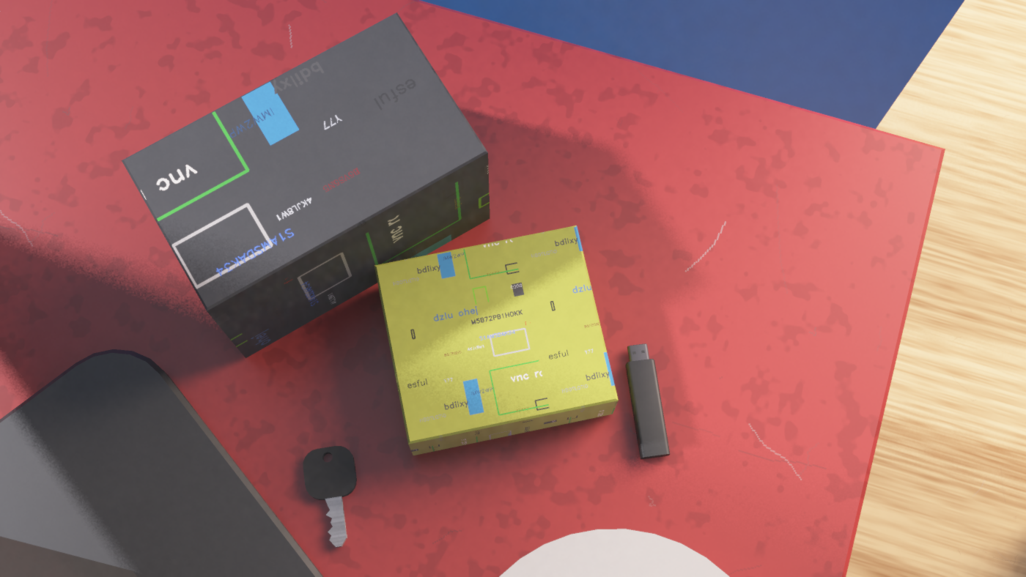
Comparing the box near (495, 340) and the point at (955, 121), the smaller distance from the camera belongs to the box near (495, 340).
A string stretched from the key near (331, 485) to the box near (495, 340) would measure 8.8 centimeters.
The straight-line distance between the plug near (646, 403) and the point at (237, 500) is 16.6 centimeters.
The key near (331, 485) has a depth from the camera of 51.9 centimeters.
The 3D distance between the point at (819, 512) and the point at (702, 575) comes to 7.8 centimeters.
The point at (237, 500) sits 51.1 centimeters from the camera.
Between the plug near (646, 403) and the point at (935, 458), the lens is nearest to the plug near (646, 403).
